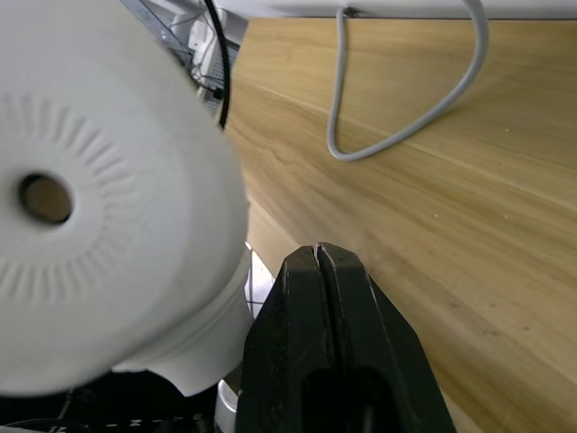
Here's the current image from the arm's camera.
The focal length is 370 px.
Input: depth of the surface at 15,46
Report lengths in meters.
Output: 0.061
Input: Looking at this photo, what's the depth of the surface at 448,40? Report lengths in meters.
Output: 0.282
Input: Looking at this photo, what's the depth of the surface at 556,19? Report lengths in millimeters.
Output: 231
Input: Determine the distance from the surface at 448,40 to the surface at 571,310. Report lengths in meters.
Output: 0.210
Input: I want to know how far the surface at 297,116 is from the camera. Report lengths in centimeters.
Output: 44.3
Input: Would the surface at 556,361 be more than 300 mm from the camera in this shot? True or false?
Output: False
